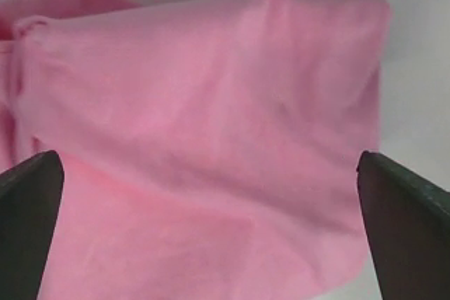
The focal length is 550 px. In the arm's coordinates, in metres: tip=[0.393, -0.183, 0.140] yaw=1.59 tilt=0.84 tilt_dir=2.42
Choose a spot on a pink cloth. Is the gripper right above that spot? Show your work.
Pink cloth: pixel (212, 121)
Spot straight below the gripper: (58, 97)
Error right in the picture ≈ 0.079 m
Error up in the picture ≈ -0.028 m
Picture right, in the arm's axes = (cos(yaw), sin(yaw)) = (cos(1.59), sin(1.59)) = (-0.019, 1.000)
Picture up, in the arm's axes = (-sin(yaw), cos(yaw)) = (-1.000, -0.019)
Move = error right × picture right + error up × picture up = 0.079 × (-0.019, 1.000) + (-0.028) × (-1.000, -0.019) = (0.026, 0.080) m
New position = tip + move = (0.393, -0.183) + (0.026, 0.080) = (0.419, -0.103) m
Length of the move = √(0.026² + 0.080²) = 0.084 m
Lined up (within 0.02 m)? 0.084 ≥ 0.02, so no
